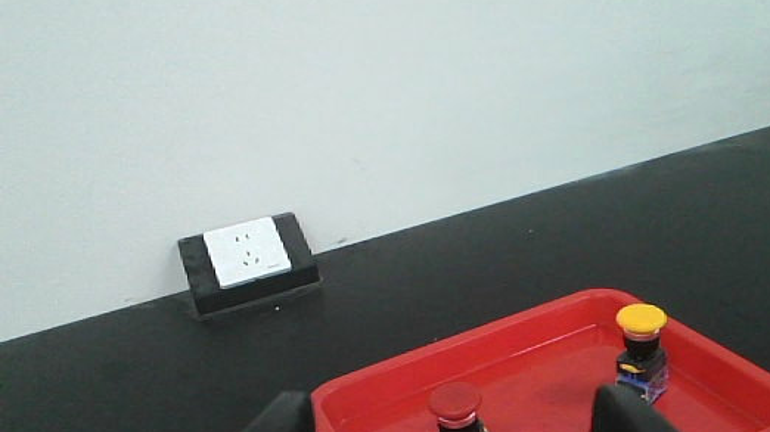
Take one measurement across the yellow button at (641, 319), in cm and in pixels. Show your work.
True size ≈ 3.9 cm
Edges: (617, 319), (667, 319)
Size in the image = 667 - 617 = 50 px
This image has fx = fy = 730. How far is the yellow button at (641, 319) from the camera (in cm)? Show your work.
Distance from the camera = focal length · true size / size in the image = 730 · 3.9 / 50 = 56.9 cm
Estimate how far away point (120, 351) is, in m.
0.804
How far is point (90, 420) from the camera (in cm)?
68.7
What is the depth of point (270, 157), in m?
0.922
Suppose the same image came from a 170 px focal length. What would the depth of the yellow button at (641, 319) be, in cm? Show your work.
Distance from the camera = focal length · true size / size in the image = 170 · 3.9 / 50 = 13.3 cm
